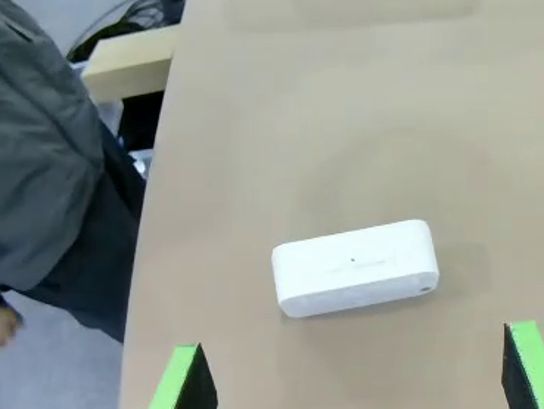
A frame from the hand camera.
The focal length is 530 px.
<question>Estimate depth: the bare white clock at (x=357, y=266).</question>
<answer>I'd say 0.42 meters.</answer>
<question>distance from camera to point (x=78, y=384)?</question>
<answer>Roughly 1.46 meters.</answer>
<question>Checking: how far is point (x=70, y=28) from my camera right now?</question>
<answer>2.25 meters from the camera.</answer>
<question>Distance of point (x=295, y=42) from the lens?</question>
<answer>0.65 meters.</answer>
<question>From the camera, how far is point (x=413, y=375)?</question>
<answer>I'd say 0.44 meters.</answer>
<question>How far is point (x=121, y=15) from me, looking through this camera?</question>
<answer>2.19 meters from the camera.</answer>
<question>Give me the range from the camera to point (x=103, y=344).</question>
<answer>It's roughly 1.50 meters from the lens.</answer>
